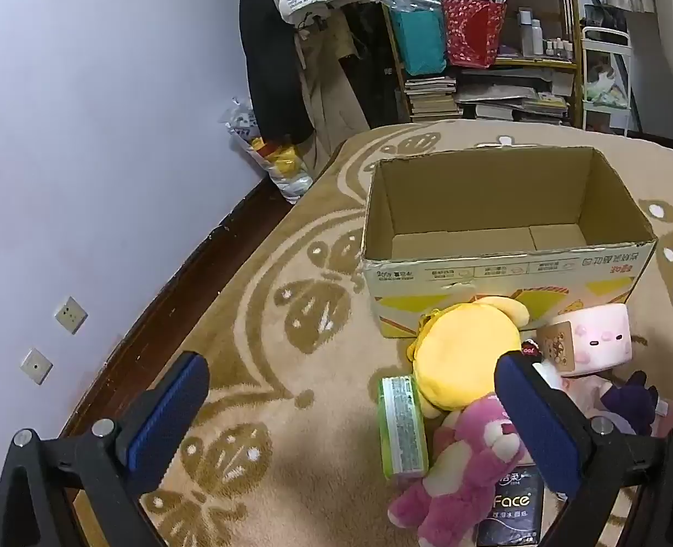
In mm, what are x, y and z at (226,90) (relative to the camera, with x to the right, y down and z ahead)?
(-432, -691, 1111)

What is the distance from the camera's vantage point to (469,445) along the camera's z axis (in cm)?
19.5

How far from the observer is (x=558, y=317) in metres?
0.238

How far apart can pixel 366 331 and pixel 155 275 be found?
997 millimetres

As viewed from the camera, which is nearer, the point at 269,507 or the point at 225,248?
the point at 269,507

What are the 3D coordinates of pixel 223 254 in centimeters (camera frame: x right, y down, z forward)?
(-45.0, -7.4, 129.2)

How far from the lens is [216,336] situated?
0.396 metres

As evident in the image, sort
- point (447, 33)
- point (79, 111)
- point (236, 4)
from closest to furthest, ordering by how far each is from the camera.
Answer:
point (79, 111), point (447, 33), point (236, 4)

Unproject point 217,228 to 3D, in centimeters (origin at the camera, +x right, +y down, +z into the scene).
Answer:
(-47.2, -17.4, 127.3)

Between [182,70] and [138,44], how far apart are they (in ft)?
0.668

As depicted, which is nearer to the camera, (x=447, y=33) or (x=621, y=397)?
(x=621, y=397)

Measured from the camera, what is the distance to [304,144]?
3.975 feet

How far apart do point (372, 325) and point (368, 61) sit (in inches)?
46.75

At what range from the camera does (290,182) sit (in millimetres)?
1312

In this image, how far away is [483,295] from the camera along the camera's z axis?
0.253 metres

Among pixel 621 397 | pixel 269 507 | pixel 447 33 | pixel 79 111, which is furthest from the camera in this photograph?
pixel 447 33

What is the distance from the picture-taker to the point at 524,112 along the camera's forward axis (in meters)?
1.036

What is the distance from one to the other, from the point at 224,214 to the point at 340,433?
1.185m

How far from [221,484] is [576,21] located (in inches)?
55.27

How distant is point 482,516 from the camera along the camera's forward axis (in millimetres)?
163

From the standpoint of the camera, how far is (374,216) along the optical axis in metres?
0.301

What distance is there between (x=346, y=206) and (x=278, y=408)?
1.050 feet

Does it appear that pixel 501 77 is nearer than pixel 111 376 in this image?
No
